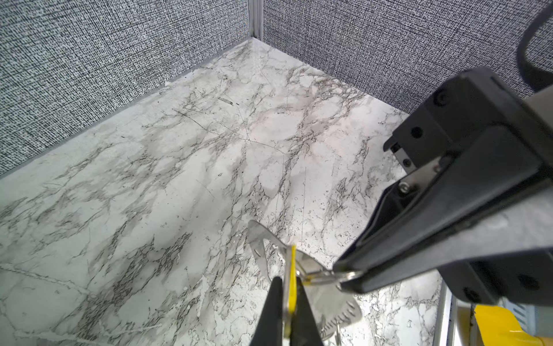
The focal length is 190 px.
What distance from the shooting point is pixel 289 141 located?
17.28 inches

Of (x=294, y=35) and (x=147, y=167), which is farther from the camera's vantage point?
(x=294, y=35)

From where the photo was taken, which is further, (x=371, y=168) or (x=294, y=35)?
(x=294, y=35)

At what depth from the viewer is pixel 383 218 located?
0.10 meters

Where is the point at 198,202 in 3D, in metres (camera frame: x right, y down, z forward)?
(-0.154, 0.041, 0.344)

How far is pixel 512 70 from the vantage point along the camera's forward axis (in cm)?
43.4

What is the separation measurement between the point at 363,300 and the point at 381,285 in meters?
0.28

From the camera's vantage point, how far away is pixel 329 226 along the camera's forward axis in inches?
13.69

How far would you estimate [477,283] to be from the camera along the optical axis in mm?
100

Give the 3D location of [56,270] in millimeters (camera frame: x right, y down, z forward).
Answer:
(-323, 121, 272)

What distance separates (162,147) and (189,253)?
0.711 feet

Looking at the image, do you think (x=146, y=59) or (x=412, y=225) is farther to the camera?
(x=146, y=59)

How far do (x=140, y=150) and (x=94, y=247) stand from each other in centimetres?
17.6

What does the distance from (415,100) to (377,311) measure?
1.816ft

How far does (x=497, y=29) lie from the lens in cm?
41.0

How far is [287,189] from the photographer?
14.84 inches

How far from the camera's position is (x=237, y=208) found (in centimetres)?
34.7

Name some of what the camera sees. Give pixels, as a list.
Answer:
- yellow key (293, 257)
